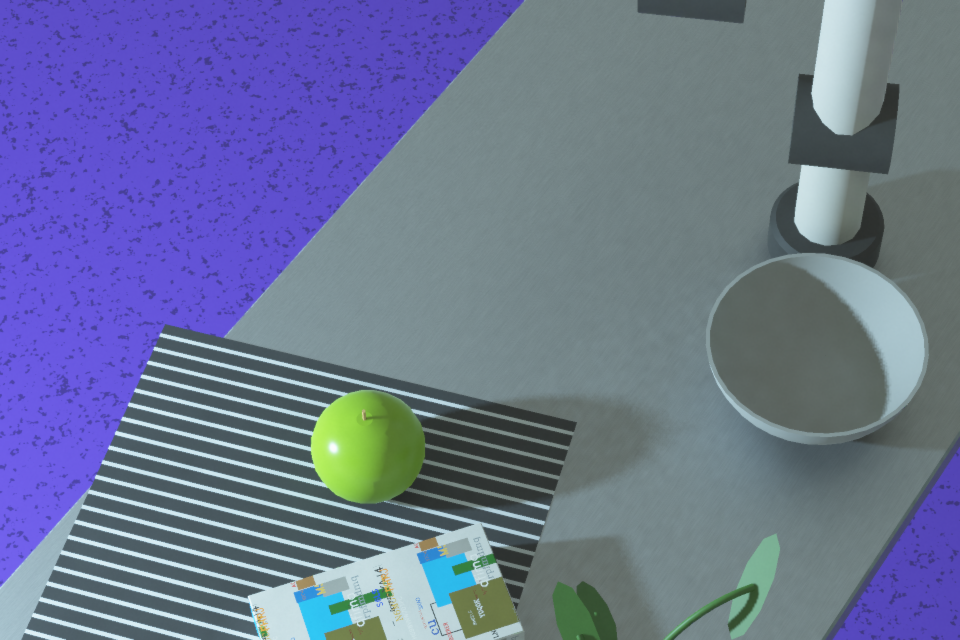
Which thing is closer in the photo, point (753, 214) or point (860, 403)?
point (860, 403)

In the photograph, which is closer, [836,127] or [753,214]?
[836,127]

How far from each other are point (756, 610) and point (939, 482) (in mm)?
1354

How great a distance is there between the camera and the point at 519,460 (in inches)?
64.36

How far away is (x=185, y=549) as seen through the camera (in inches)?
63.03

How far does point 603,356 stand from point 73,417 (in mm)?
1046

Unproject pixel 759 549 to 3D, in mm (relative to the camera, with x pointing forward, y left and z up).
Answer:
(1188, -147, -120)

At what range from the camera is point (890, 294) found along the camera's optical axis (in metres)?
1.651

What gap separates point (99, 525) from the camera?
5.295 ft

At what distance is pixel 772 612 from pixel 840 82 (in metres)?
0.366

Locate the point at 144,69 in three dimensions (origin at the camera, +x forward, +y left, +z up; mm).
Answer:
(2861, 424, 316)

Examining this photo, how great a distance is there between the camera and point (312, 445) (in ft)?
5.215

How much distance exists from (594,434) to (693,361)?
0.320 ft

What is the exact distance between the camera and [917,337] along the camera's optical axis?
1629mm

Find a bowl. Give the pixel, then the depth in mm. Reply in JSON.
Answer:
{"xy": [816, 348], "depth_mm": 1678}

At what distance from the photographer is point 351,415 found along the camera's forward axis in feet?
5.162

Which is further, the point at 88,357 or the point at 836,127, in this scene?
the point at 88,357

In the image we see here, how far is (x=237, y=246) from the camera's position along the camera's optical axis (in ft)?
8.855
